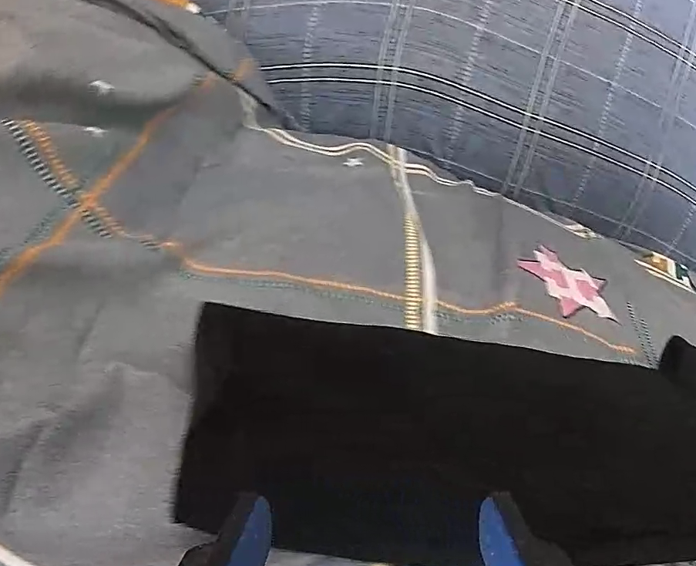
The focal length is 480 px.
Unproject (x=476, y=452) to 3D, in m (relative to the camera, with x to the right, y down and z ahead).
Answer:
(0.061, 0.079, 0.209)

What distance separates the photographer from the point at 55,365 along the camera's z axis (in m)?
0.19

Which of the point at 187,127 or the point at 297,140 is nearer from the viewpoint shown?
the point at 187,127

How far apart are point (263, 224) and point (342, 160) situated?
0.419ft

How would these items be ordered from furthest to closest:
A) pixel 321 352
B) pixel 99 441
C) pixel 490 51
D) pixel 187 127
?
pixel 490 51 > pixel 187 127 > pixel 321 352 > pixel 99 441

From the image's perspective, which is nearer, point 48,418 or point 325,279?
point 48,418

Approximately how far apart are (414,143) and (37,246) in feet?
1.24

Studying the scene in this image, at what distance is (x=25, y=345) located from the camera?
0.18 meters

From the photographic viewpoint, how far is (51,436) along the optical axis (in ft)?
0.55

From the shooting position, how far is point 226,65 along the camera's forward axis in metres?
0.39

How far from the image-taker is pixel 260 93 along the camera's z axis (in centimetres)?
43.4

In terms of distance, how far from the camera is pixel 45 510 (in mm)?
153

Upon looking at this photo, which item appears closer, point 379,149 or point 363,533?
point 363,533

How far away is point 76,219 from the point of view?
227 mm

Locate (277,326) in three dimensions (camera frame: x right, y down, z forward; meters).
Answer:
(-0.035, 0.021, 0.233)

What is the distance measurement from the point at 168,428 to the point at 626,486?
23.9cm

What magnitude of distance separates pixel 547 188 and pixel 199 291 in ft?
1.28

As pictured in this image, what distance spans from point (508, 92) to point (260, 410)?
1.310 ft

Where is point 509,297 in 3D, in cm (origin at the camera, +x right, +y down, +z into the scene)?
(11.3, 0.8, 31.9)

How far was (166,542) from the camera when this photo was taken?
160mm

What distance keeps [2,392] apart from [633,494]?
31.7cm

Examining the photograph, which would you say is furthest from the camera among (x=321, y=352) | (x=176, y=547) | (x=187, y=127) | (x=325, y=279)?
(x=187, y=127)

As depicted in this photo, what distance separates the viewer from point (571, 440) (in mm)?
223
